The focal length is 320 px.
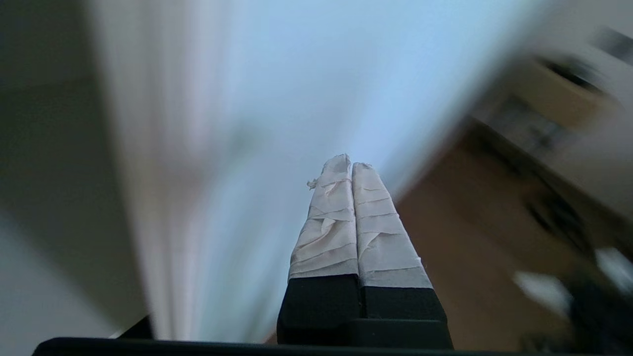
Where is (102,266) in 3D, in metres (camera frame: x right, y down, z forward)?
(-0.295, 0.118, 0.441)

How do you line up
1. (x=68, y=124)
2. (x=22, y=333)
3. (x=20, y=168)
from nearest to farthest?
(x=22, y=333) < (x=20, y=168) < (x=68, y=124)

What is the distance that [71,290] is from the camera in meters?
0.410

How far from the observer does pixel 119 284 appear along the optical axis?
43.1 centimetres

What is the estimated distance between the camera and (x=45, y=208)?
18.69 inches

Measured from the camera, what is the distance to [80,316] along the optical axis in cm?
39.4

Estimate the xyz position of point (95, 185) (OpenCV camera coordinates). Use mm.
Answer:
(-364, 8, 527)

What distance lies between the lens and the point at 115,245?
466 mm

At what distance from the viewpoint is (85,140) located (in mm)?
586

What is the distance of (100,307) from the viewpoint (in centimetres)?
40.7

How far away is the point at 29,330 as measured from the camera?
370 mm

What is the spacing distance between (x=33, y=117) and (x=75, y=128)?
0.234 feet

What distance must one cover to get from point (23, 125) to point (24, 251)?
0.272 meters

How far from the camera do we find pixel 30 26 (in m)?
0.503

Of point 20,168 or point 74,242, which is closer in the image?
point 74,242

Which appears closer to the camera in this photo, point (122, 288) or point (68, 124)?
point (122, 288)

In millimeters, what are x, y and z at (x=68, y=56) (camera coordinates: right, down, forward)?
(-435, -219, 562)

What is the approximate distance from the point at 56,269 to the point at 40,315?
60 millimetres

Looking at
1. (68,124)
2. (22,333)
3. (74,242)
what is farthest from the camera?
(68,124)

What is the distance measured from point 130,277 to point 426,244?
1218mm

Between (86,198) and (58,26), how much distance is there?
0.287m

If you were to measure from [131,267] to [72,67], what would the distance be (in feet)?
1.287
